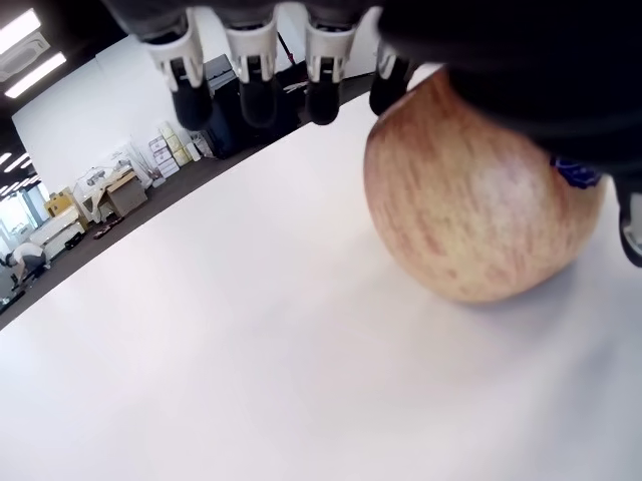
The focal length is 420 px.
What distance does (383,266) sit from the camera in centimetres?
18.7

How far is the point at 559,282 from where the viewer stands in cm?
12.8

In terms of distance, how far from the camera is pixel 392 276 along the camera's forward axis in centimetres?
17.8

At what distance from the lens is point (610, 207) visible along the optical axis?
14.3 cm

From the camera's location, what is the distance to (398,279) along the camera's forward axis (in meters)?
0.174

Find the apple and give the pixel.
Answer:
(480, 201)
